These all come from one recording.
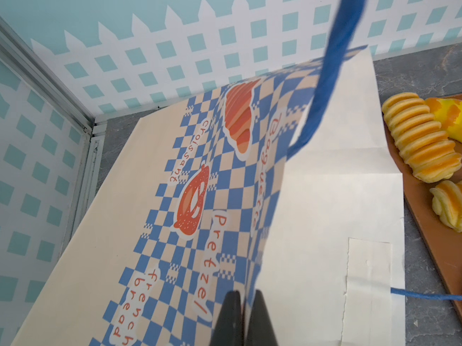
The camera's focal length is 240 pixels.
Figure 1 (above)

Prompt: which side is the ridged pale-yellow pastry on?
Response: right

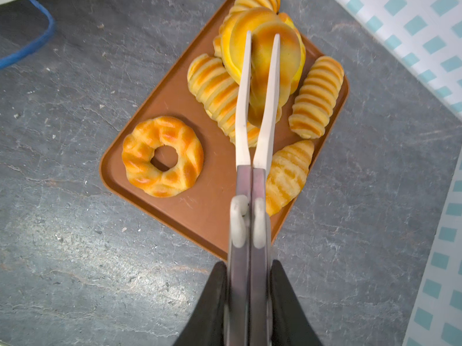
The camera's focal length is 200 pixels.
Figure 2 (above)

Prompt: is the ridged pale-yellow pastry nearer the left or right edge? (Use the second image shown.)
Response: right

